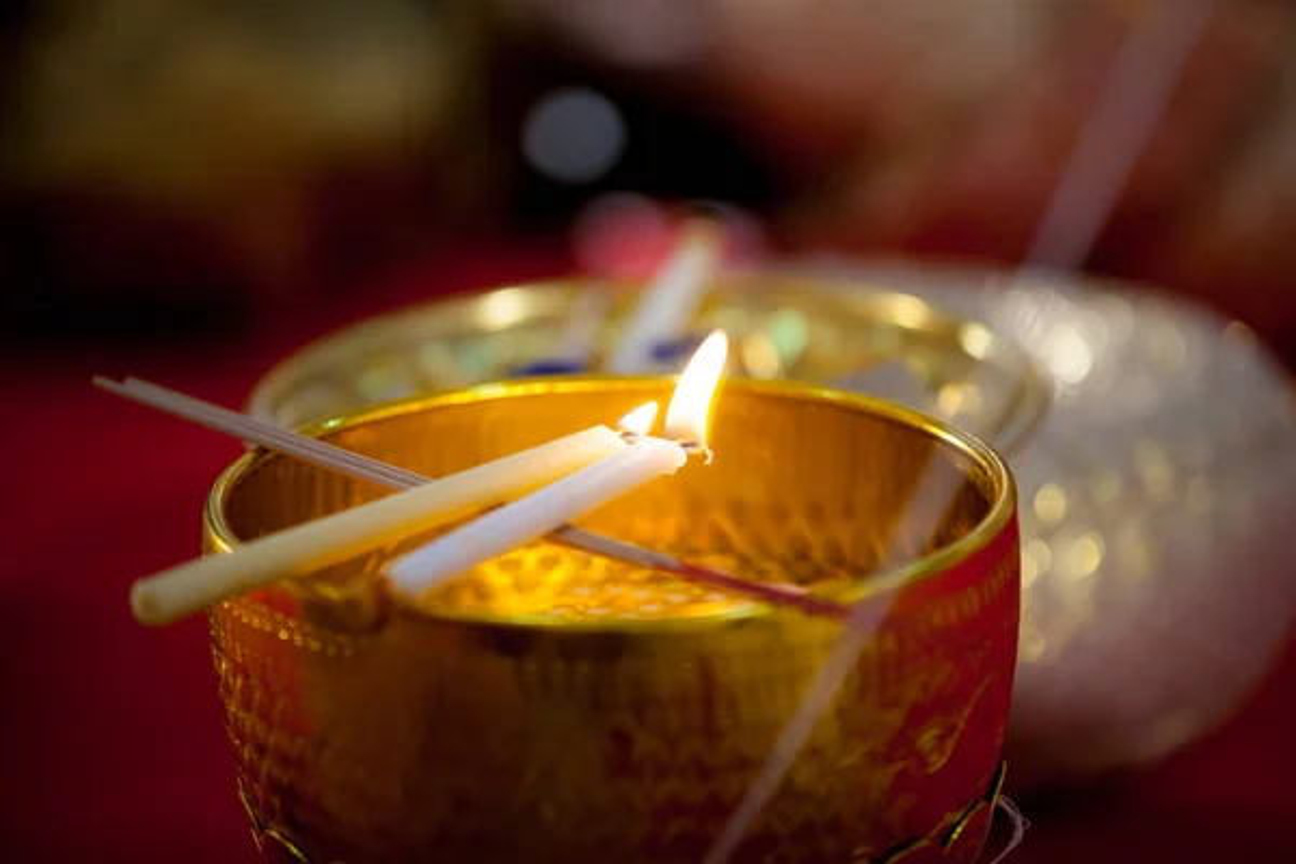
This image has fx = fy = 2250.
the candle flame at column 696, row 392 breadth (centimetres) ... 0.7
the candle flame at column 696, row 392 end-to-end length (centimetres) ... 2.0
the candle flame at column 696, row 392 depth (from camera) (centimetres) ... 40.1
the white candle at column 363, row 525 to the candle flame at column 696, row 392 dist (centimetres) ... 7.3
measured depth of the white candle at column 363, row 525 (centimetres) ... 35.6
